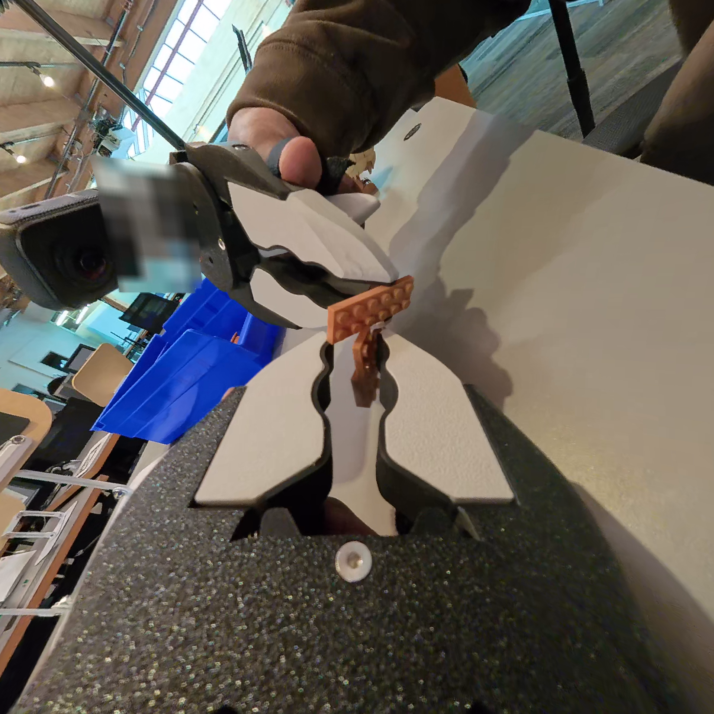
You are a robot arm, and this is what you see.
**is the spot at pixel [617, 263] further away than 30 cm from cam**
no

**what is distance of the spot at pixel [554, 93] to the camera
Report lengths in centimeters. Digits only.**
174.3

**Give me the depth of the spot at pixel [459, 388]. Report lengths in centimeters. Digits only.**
9.3

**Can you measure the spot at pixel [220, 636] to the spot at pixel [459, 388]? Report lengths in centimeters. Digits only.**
7.8

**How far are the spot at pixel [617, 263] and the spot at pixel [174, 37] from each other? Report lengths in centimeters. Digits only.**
761.0

